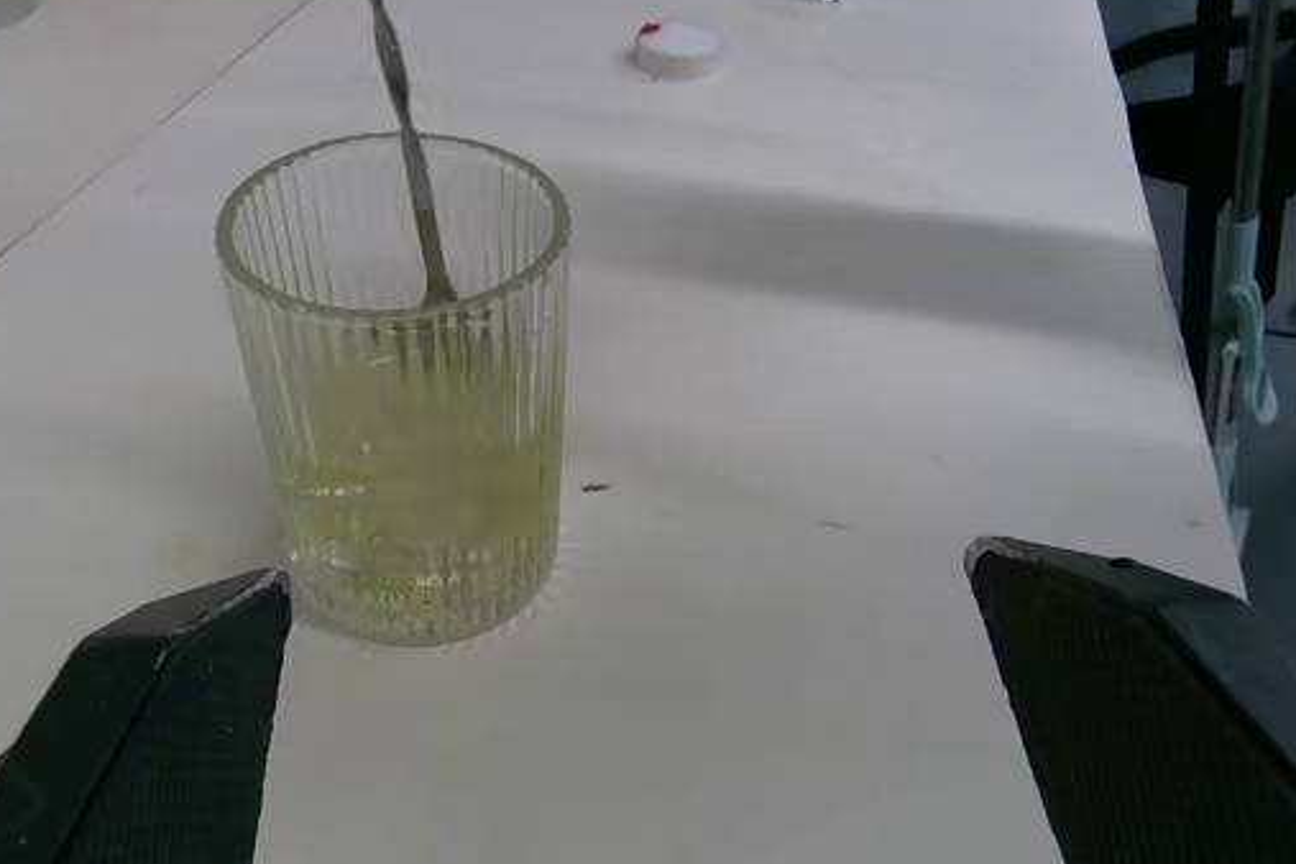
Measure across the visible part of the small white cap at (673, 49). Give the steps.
Physical size: about 3.9 cm
Endpoints: (632, 49), (719, 49)
Size in the image = 719 - 632 = 87 px
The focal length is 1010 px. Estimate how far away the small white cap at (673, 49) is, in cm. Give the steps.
Depth = focal length * physical size / size in the image = 1010 * 3.9 / 87 = 45.3 cm
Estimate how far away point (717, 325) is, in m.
0.327
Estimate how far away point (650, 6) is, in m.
0.512
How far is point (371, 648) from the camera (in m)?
0.241
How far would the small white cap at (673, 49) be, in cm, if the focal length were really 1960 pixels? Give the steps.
Depth = focal length * physical size / size in the image = 1960 * 3.9 / 87 = 87.9 cm
